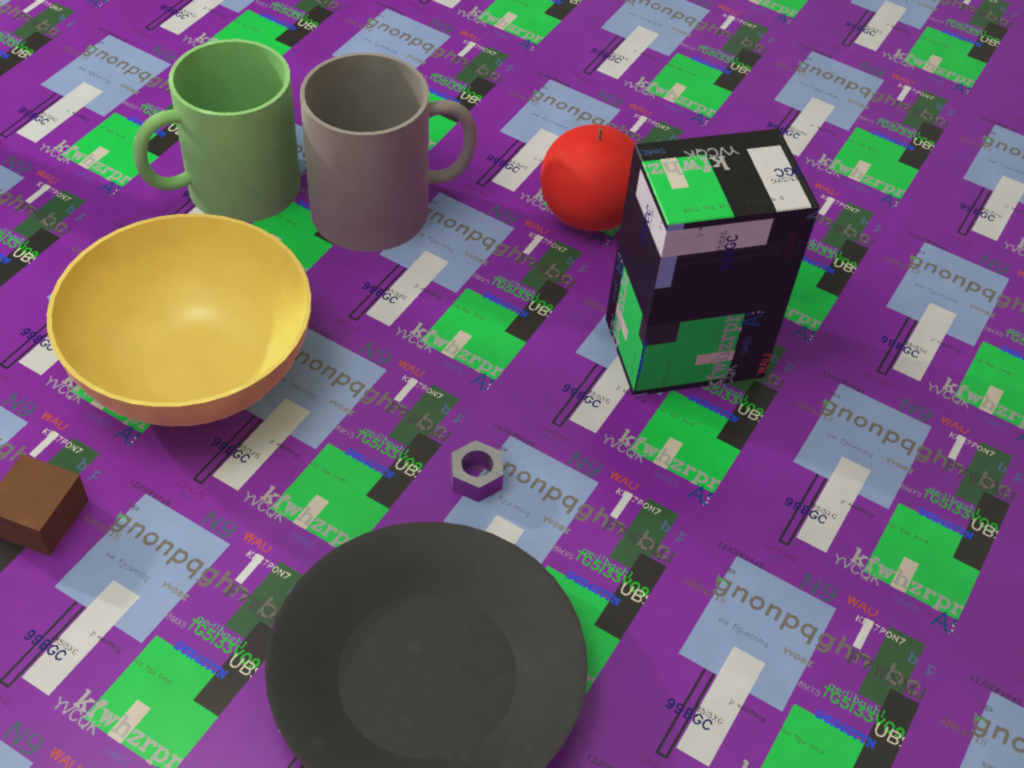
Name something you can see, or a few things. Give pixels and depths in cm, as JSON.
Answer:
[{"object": "mug", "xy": [373, 168], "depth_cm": 91.7}, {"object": "plate", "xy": [426, 654], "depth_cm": 77.5}]

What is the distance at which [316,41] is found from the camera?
113.2cm

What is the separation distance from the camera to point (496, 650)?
77.9cm

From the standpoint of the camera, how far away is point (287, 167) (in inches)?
38.54

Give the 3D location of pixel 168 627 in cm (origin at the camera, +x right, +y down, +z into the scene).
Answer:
(-20.2, 14.4, 78.1)

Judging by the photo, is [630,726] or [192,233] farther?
[192,233]

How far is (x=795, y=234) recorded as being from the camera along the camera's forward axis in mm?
812

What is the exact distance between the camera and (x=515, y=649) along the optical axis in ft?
2.56

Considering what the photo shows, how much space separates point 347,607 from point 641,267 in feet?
0.92

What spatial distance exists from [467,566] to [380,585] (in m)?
0.05

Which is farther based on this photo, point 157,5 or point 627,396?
point 157,5

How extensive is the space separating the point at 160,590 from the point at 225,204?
314 millimetres

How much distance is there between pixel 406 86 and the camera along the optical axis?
37.63 inches

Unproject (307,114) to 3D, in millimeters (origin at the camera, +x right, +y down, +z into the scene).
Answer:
(-140, -184, 905)

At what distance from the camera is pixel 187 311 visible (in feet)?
3.04

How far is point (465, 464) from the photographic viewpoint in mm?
859

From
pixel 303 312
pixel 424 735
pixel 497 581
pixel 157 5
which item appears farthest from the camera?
pixel 157 5

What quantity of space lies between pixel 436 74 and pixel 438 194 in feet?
0.48
